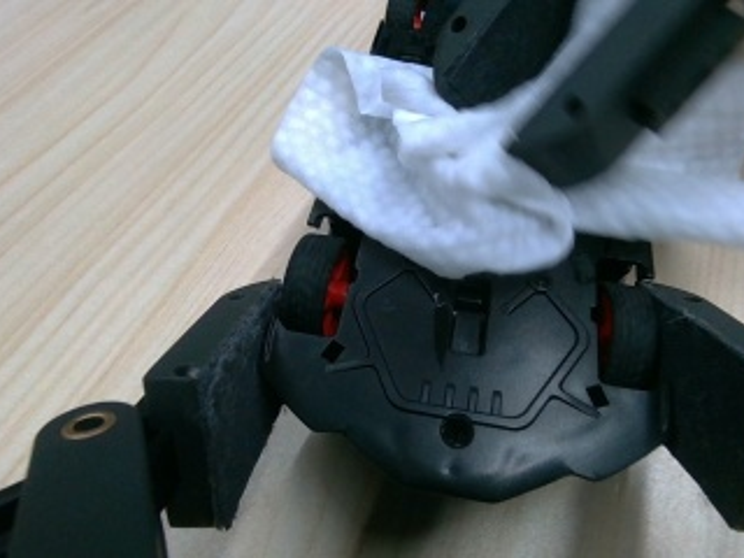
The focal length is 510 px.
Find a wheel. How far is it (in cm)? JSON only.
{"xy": [319, 261], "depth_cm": 8.6}
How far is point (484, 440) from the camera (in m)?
0.07
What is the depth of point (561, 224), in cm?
8.8
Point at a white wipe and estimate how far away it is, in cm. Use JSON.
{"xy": [405, 163], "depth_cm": 8.6}
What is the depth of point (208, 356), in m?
0.07
